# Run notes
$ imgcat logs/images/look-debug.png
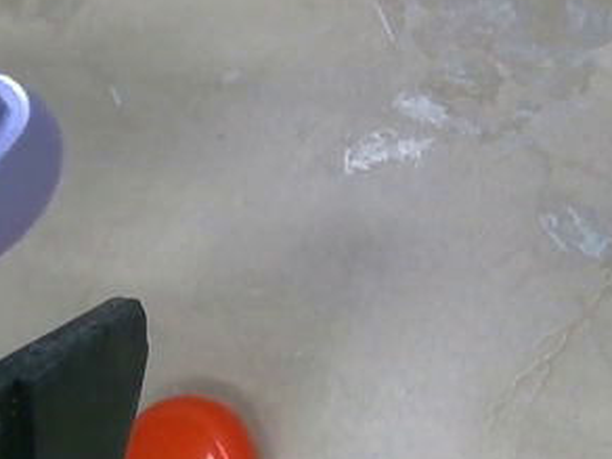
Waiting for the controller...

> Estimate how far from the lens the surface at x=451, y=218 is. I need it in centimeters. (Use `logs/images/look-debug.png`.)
roughly 27.7 centimetres
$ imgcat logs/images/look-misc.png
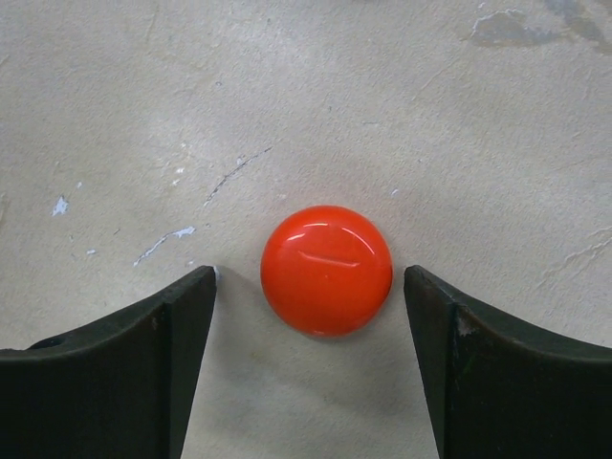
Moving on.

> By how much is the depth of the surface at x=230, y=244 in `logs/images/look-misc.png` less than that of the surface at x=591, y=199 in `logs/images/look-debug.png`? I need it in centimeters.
10.5 centimetres
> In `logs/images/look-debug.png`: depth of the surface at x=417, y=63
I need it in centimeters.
roughly 29.6 centimetres
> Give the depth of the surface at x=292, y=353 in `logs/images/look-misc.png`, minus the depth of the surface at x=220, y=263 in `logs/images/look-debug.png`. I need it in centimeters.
-14.8 centimetres
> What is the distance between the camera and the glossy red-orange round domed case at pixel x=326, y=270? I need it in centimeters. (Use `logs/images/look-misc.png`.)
roughly 13.7 centimetres
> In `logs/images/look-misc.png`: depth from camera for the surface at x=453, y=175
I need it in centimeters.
roughly 15.0 centimetres
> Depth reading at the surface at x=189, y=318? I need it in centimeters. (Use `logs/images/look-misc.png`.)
roughly 11.8 centimetres
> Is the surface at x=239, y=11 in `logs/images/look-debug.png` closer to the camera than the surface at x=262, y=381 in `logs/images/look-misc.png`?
no
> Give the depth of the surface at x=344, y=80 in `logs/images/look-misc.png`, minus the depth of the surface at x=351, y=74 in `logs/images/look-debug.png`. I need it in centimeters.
-15.6 centimetres
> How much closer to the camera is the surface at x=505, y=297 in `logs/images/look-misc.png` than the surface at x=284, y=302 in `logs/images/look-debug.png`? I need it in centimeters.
13.9 centimetres
